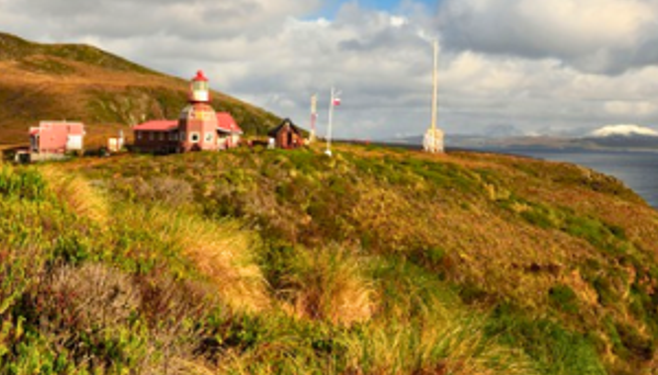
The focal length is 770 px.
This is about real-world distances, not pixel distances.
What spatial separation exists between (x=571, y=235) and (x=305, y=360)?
66.6 feet

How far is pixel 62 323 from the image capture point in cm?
592

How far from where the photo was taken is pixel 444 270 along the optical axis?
1650 centimetres

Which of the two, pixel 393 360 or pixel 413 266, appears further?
pixel 413 266

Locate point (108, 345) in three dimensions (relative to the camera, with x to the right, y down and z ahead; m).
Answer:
(-1.68, 1.20, 5.69)

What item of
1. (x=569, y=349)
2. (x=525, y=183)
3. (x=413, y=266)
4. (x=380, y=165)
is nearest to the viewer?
(x=569, y=349)

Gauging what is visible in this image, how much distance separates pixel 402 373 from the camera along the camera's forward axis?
6.55 m

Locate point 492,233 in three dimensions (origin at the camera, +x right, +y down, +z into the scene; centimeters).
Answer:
(449, 130, 2135)

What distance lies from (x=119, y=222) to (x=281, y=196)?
31.0ft

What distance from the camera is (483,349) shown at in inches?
361

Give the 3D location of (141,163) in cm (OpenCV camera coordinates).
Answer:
(-571, -71, 2308)

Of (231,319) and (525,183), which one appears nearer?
(231,319)

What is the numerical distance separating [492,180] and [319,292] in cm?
2422

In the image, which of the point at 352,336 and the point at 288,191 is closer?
the point at 352,336

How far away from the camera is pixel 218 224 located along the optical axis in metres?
14.0

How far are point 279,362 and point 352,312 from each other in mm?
4191

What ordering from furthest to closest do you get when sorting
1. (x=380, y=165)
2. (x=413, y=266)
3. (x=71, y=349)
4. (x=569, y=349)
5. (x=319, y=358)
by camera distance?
(x=380, y=165), (x=413, y=266), (x=569, y=349), (x=319, y=358), (x=71, y=349)

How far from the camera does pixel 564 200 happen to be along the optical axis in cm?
3472

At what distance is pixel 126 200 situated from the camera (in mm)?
15428

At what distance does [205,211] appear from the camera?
17.2 m

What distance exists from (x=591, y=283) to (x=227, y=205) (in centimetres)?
1026

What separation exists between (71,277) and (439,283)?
9.88m

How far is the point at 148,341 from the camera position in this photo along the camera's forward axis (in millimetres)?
5983
